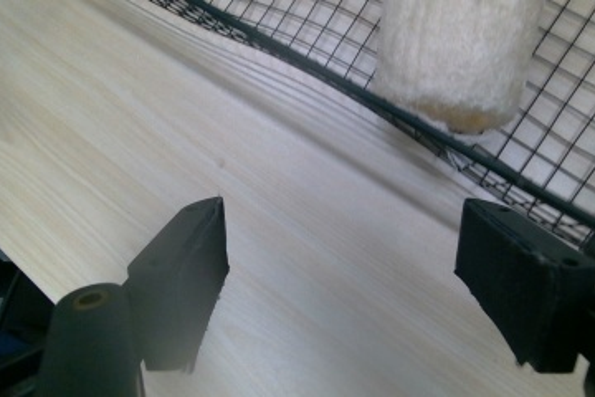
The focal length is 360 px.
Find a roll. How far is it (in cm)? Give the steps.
Position in the image: (456, 57)
Opposite edges: (376, 51), (527, 70)
Span in the image = √((527 − 376)² + (70 − 51)²) = 152 px
Real span ≈ 5.8 cm
Distance from the camera = focal length × real span ÷ span in the image = 360 × 5.8 ÷ 152 = 13.7 cm
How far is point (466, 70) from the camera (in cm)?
13.0
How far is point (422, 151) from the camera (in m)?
0.189
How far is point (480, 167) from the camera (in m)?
0.181
